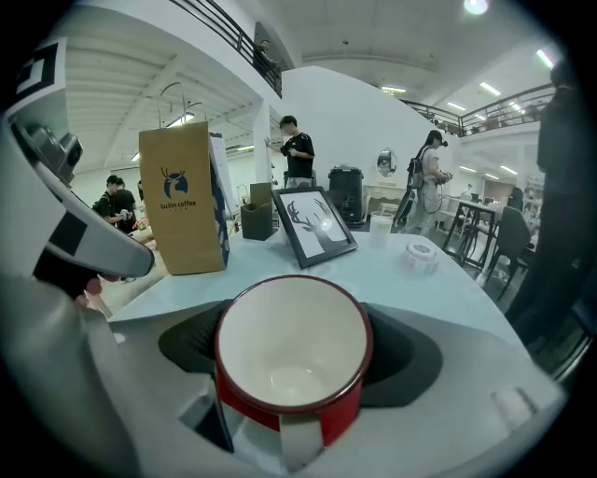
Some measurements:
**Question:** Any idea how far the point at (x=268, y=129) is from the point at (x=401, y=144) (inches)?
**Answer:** 103.1 in or so.

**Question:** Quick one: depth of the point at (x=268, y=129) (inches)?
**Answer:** That's 86.4 in.

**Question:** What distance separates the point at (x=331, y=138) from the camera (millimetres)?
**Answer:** It's about 2481 mm away.

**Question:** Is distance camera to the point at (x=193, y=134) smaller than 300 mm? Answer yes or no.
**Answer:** yes

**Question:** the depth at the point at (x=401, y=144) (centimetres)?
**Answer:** Looks like 214.7 cm.

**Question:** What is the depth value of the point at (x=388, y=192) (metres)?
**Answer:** The camera is 2.354 m from the point at (x=388, y=192).

